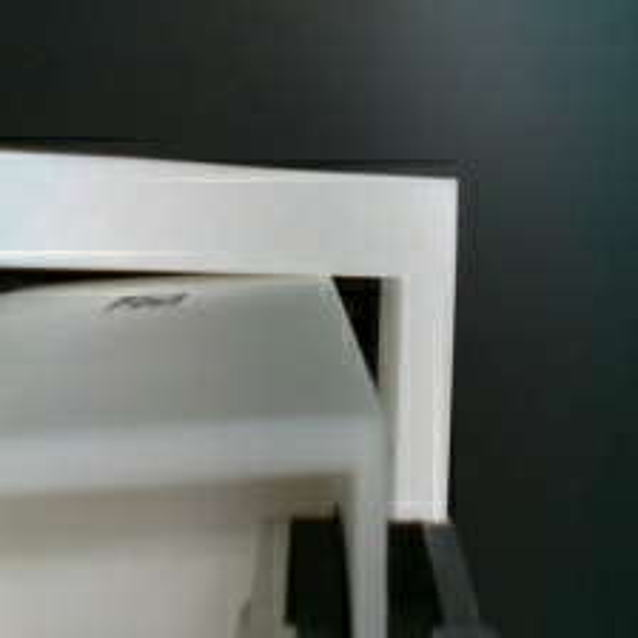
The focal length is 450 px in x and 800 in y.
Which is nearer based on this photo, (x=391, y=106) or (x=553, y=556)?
(x=391, y=106)

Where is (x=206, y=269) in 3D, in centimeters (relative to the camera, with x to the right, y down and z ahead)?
(-3.9, -0.8, 15.1)

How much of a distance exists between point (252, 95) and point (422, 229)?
0.074m

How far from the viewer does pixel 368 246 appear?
6.24 inches

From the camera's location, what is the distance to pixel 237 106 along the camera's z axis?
178mm

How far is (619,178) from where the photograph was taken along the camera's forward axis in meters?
0.203

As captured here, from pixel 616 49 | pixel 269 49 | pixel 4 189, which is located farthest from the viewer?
pixel 616 49

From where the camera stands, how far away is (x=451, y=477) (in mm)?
202

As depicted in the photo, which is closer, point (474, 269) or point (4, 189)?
point (4, 189)

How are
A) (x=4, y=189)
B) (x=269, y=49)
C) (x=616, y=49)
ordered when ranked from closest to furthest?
(x=4, y=189) < (x=269, y=49) < (x=616, y=49)

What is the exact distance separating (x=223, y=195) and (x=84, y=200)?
1.72 inches

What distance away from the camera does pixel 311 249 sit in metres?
0.156

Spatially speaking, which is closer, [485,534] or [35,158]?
[35,158]

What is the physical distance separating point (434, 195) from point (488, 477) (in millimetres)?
86

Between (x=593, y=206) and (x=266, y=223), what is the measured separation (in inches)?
5.90

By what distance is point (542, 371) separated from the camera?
205 millimetres

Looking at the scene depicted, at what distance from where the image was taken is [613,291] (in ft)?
0.679

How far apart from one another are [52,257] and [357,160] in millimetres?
112

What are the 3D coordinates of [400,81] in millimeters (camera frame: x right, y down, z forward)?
(32, -54, 187)

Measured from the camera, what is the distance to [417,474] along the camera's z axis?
16.6 centimetres

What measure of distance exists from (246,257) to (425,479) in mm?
80

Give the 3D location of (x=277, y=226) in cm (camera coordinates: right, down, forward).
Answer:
(-1.6, -1.7, 15.3)

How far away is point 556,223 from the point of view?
7.91 inches
